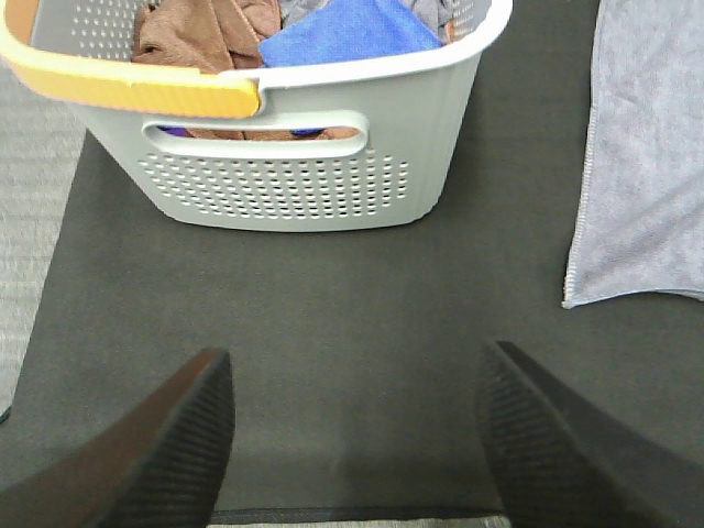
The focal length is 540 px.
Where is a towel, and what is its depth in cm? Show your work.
Location: (348, 30)
Edges: (266, 38), (419, 21)
Size in pixels = sqrt((419 - 266)**2 + (38 - 21)**2) = 154 px
Real size ~ 11.9 cm
Distance from the camera = focal length * real size / size in pixels = 540 * 11.9 / 154 = 41.7 cm
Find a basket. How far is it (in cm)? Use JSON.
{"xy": [377, 178], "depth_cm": 34.1}
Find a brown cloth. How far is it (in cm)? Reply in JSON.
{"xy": [209, 35], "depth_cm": 42.7}
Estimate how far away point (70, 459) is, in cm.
7.5
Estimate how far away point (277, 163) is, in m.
0.32
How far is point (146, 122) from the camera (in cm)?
28.7
